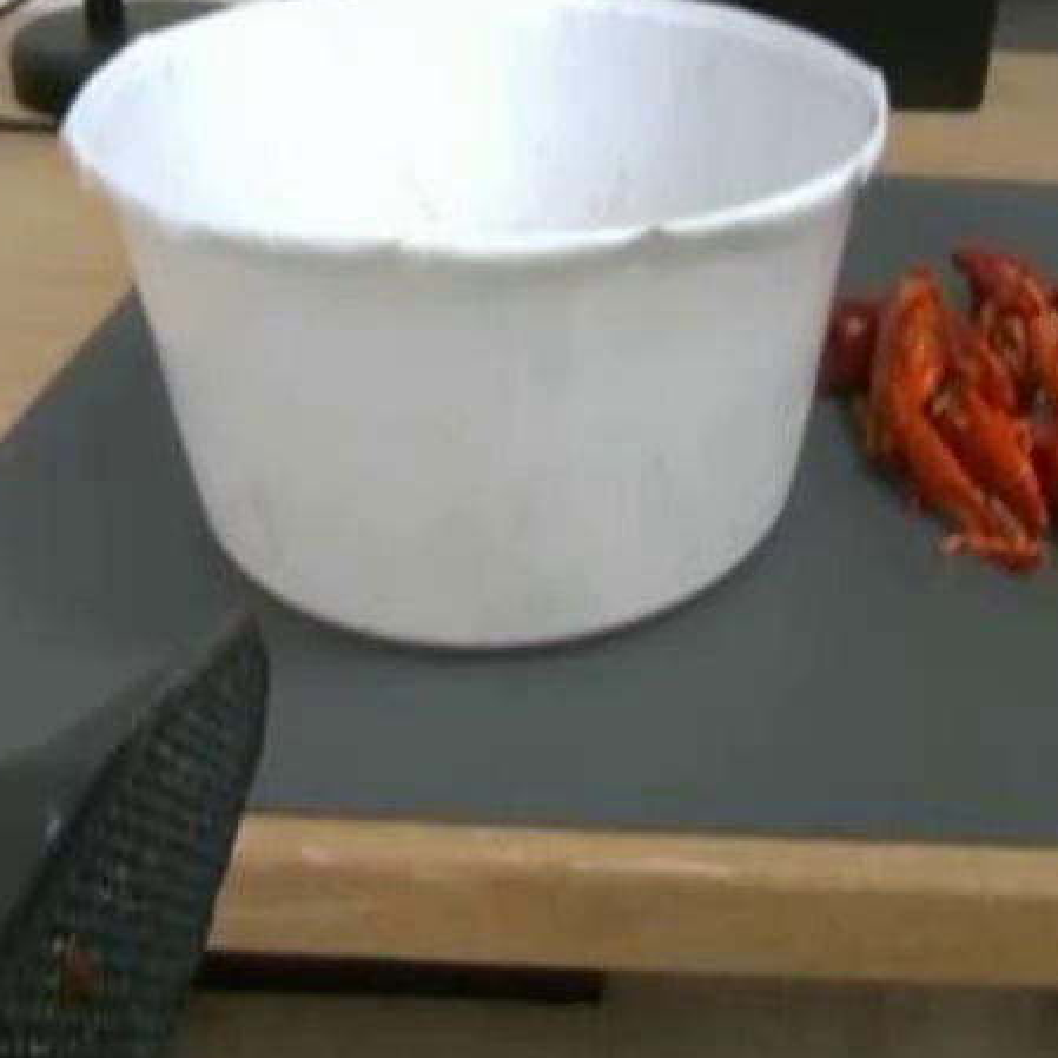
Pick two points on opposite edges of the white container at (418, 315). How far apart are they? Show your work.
Actual size ≈ 17.4 cm
Edge pixels: (149, 315), (823, 315)
Apparent size = 823 − 149 = 674 px
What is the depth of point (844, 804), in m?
0.278
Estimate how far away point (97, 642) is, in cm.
30.5
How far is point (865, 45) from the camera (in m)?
0.697
